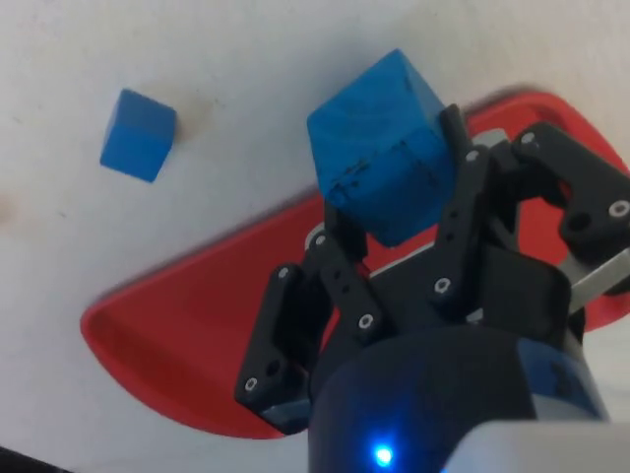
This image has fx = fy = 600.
Camera-wise, the spot at (300, 15) or the spot at (258, 201), which is closer?

spot at (300, 15)

If I'm looking through this camera, how far away is the spot at (208, 209)? I need it in metres. Digits only.

0.366

I want to know how far the spot at (119, 68) is from the camera. I need it in metres. Digits only.

0.291

Let me check the distance from the spot at (119, 68) to the spot at (208, 209). I need it in metres. Digits only.

0.102

Does the spot at (111, 103) lie beyond 0.2 m of the camera?

Yes.

What's the spatial distance between the spot at (258, 201) and the spot at (557, 243)? I need it in metres. Digits only.

0.209

Distance between the spot at (300, 15) and the spot at (109, 312) please
I need it in metres. Digits only.

0.253

what is distance of the spot at (109, 312) to the camera
I need it in metres. Digits only.

0.425

